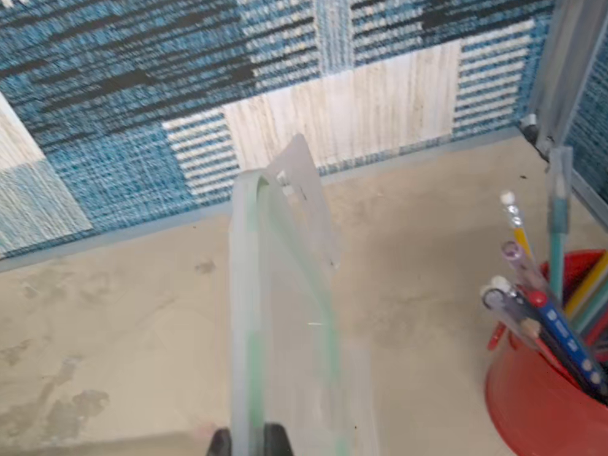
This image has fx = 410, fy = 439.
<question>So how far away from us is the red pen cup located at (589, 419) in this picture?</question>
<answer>~23.4 cm</answer>
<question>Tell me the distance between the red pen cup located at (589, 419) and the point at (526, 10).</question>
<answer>~35.9 cm</answer>
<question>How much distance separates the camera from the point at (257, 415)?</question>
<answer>~8.9 cm</answer>
